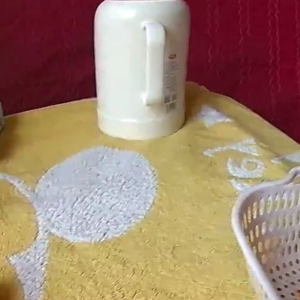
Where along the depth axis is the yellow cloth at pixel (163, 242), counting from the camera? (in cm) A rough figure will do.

The camera is 28 cm from the yellow cloth at pixel (163, 242).

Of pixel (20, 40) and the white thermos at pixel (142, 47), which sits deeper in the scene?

pixel (20, 40)

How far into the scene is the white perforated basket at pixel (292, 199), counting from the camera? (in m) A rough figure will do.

0.23 m, roughly.

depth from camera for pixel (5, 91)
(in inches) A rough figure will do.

The depth is 34 in.

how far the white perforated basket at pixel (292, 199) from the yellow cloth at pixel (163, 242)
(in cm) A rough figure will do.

12 cm or so.

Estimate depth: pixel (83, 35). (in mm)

870 mm.

